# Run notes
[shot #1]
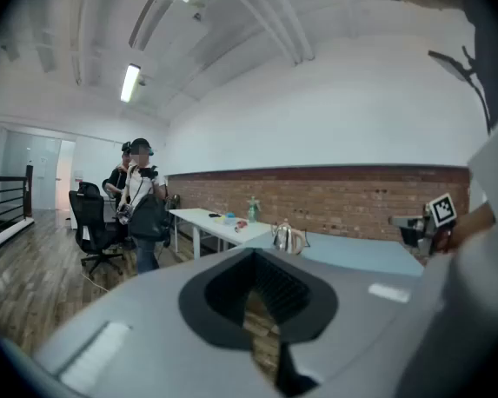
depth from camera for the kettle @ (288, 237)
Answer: About 28.7 in.
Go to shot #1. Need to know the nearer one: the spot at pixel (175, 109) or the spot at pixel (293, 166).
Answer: The spot at pixel (293, 166).
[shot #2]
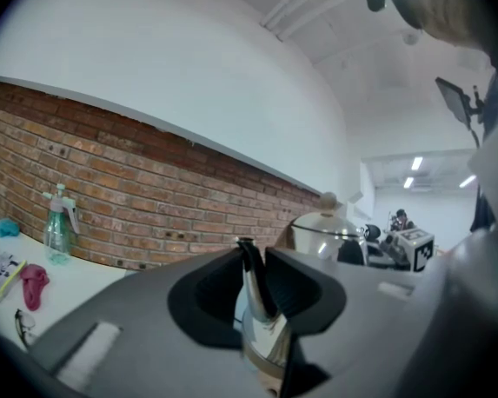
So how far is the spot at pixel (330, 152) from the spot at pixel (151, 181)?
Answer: About 60.7 in.
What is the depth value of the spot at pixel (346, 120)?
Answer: About 66.9 in.
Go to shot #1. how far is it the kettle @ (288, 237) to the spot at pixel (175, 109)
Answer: About 134.2 in.
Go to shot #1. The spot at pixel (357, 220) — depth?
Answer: About 37.9 in.
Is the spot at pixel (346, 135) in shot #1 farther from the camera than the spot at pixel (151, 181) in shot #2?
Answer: Yep.
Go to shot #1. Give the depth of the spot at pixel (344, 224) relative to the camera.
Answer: About 40.7 in.
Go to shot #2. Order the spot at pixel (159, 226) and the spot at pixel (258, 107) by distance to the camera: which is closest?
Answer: The spot at pixel (159, 226).
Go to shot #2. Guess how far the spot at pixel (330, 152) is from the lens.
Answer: About 47.9 in.
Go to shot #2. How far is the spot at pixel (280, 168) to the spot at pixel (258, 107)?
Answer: About 14.4 in.
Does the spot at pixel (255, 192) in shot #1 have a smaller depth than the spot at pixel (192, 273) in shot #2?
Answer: Nope.
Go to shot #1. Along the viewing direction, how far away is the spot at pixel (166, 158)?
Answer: About 113.7 in.
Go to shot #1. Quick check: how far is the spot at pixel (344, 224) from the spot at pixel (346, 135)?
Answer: About 30.8 in.
